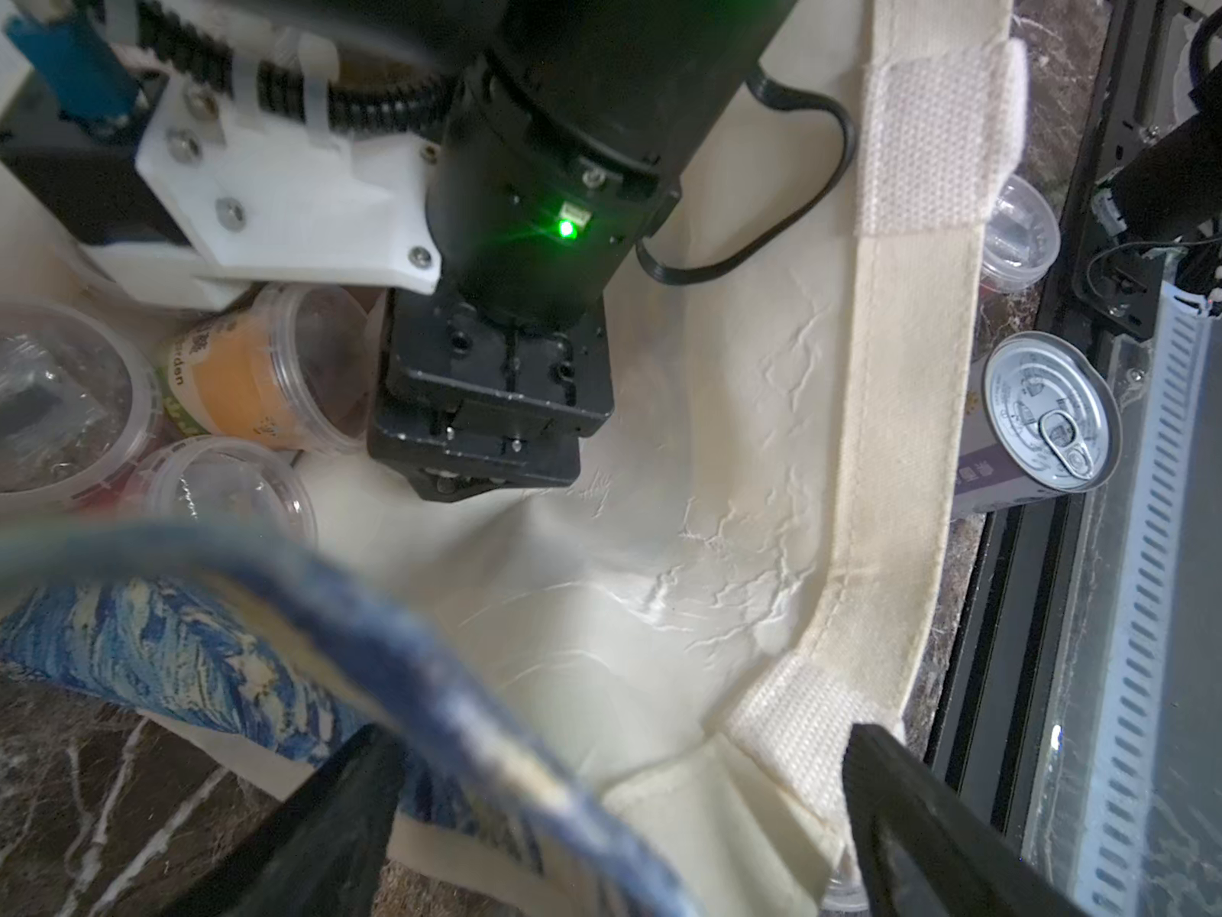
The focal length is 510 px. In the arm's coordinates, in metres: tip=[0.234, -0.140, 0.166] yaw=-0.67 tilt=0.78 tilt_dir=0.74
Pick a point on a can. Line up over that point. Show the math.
Can: at (1039, 434)
Spot straight below the gripper: (572, 670)
Error right in the picture ~ 0.209 m
Error up in the picture ~ 0.098 m
Picture right, in the arm's axes = (cos(yaw), sin(yaw)) = (cos(-0.67), sin(-0.67)) = (0.784, -0.621)
Picture up, in the arm's axes = (-sin(yaw), cos(yaw)) = (0.621, 0.784)
Move = error right * picture right + error up * picture up = 0.209 * (0.784, -0.621) + 0.098 * (0.621, 0.784) = (0.225, -0.053) m
Goal = tip + move = (0.234, -0.140) + (0.225, -0.053) = (0.459, -0.193) m
Distance to move = sqrt(0.225**2 + (-0.053)**2) = 0.231 m
Lined up before moving (within 0.02 m)? 0.231 >= 0.02, so no
